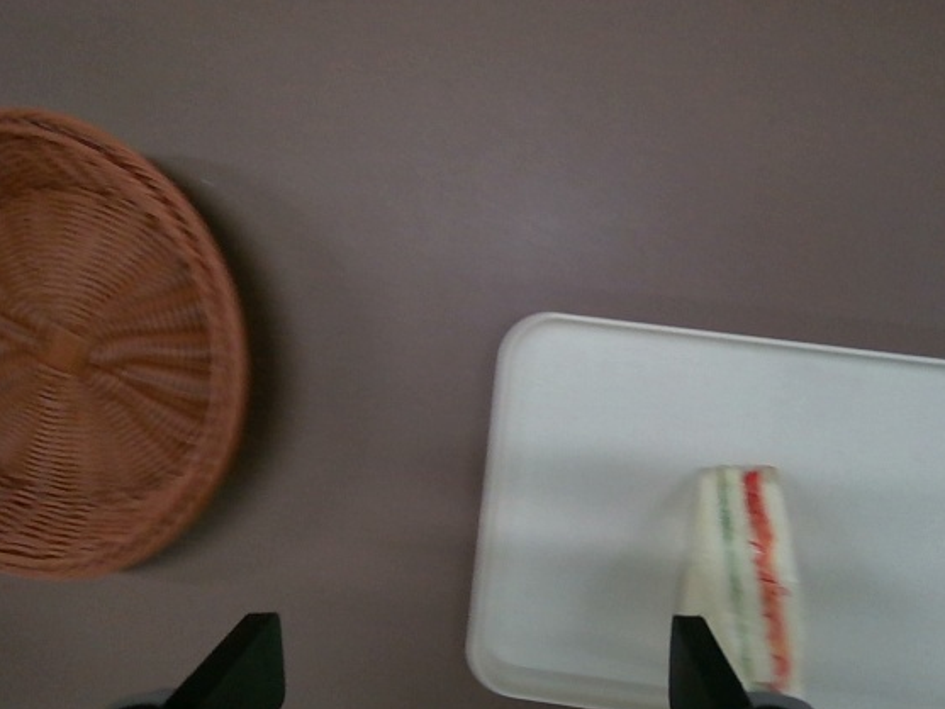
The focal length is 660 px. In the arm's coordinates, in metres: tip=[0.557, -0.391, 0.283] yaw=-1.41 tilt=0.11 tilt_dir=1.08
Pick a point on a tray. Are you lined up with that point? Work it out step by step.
Tray: pixel (594, 508)
Where the gripper would land: (548, 450)
Error right in the image: about 0.031 m
Error up in the image: about -0.039 m
Image right, in the arm's axes = (cos(yaw), sin(yaw)) = (cos(-1.41), sin(-1.41)) = (0.160, -0.987)
Image up, in the arm's axes = (-sin(yaw), cos(yaw)) = (0.987, 0.160)
Move = error right * image right + error up * image up = 0.031 * (0.160, -0.987) + (-0.039) * (0.987, 0.160) = (-0.034, -0.037) m
Target = tip + move = (0.557, -0.391) + (-0.034, -0.037) = (0.523, -0.428) m
Distance to move = sqrt((-0.034)^2 + (-0.037)^2) = 0.050 m
Lined up (within 0.02 m)? 0.050 >= 0.02, so no
